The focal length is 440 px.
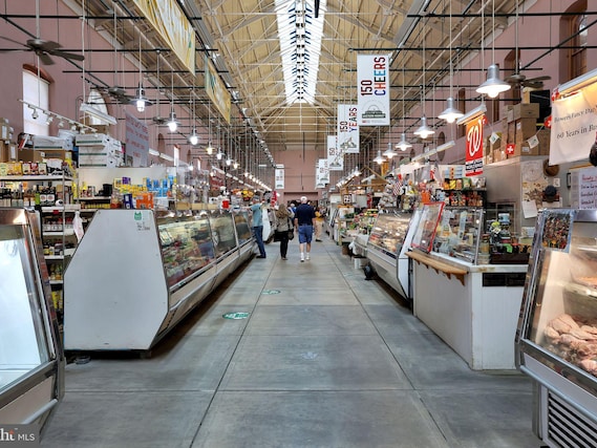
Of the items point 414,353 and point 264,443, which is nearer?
point 264,443

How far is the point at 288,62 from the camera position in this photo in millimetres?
23959

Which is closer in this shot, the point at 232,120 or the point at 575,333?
the point at 575,333

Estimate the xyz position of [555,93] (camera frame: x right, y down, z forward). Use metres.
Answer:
(2.68, -1.36, 4.52)

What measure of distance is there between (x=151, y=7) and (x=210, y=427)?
3.75 meters

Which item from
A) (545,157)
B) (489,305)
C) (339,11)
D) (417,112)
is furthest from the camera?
(417,112)

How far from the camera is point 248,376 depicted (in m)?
3.86

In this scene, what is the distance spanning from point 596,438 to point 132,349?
3.83m

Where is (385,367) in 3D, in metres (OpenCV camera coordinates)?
(0.81, 1.33, 4.04)

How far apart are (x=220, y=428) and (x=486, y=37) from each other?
16.4 metres

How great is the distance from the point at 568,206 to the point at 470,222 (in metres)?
2.08

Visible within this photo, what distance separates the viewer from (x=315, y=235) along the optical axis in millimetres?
21744

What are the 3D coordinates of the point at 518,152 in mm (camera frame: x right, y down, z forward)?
(3056, -989, 6017)

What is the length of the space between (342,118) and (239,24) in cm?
601

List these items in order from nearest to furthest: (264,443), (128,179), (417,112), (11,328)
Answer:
1. (11,328)
2. (264,443)
3. (128,179)
4. (417,112)

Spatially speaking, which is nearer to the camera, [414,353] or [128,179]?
[414,353]

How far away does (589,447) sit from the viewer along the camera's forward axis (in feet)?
6.71

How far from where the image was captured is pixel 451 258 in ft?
14.9

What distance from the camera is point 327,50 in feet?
70.0

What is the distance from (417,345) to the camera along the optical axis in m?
4.67

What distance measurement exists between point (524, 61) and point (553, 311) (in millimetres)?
13398

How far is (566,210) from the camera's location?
239 cm

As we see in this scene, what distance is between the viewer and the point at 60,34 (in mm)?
12080
